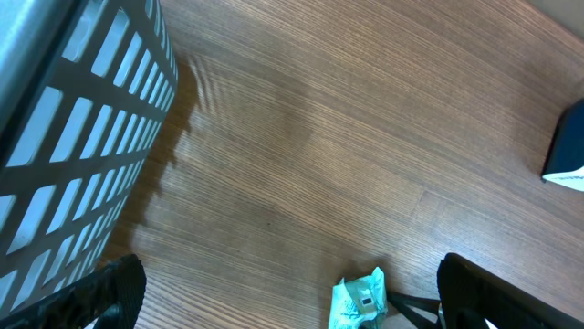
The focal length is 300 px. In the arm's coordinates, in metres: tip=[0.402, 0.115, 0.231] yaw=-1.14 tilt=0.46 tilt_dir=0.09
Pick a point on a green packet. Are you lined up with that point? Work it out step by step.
Green packet: pixel (360, 300)
Going straight down, the gripper lands at: (257, 189)
Gap right in the image ≈ 0.113 m
Gap up in the image ≈ -0.119 m
Image right, in the arm's axes = (cos(yaw), sin(yaw)) = (cos(-1.14), sin(-1.14)) = (0.418, -0.909)
Image up, in the arm's axes = (-sin(yaw), cos(yaw)) = (0.909, 0.418)
Move = gap right * image right + gap up * image up = 0.113 * (0.418, -0.909) + (-0.119) * (0.909, 0.418) = (-0.061, -0.152) m
Goal = tip + move = (0.402, 0.115) + (-0.061, -0.152) = (0.341, -0.037) m
Distance to move = sqrt((-0.061)^2 + (-0.152)^2) = 0.164 m
Lined up (within 0.02 m)? 0.164 >= 0.02, so no
